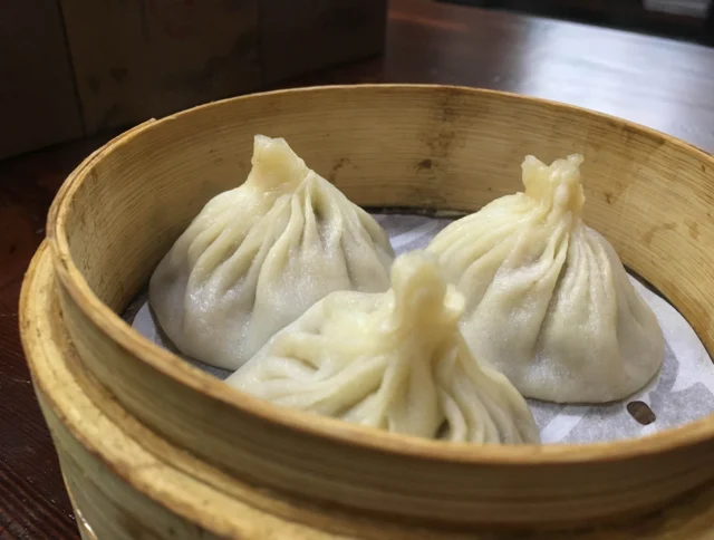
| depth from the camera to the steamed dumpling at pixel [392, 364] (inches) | 6.9 |
